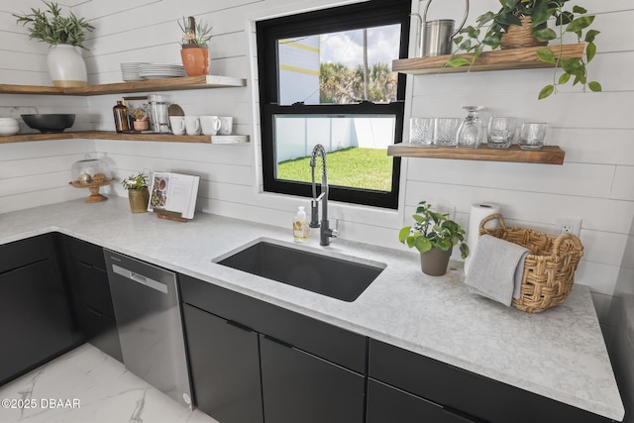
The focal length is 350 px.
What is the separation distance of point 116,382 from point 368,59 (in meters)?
2.32

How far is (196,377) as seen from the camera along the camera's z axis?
172 centimetres

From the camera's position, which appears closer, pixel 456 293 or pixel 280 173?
pixel 456 293

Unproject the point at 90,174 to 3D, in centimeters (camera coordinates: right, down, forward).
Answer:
(-172, -28, 265)

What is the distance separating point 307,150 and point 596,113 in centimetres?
139

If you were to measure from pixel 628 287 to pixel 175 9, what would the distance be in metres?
2.55

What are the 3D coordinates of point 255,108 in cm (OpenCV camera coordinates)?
(-35, -58, 198)

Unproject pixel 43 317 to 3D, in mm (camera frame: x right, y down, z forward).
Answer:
(-1667, 645, 2125)

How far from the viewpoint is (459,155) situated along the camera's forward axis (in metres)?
1.24

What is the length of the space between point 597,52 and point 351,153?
44.2 inches

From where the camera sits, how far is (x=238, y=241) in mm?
1834

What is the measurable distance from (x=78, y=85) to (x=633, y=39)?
3.03 m

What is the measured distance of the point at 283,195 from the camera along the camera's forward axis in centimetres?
204

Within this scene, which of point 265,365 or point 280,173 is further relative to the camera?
point 280,173

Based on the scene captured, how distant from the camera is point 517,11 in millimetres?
1086

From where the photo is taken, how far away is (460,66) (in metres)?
1.23

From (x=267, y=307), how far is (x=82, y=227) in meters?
1.45

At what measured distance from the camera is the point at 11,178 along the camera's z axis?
2.43 metres

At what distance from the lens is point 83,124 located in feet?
9.13

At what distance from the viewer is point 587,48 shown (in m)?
1.02

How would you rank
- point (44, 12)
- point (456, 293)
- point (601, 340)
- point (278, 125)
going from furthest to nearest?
point (44, 12) → point (278, 125) → point (456, 293) → point (601, 340)

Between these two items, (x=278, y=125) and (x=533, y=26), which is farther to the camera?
(x=278, y=125)

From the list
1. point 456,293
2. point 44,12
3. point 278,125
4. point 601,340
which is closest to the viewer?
point 601,340
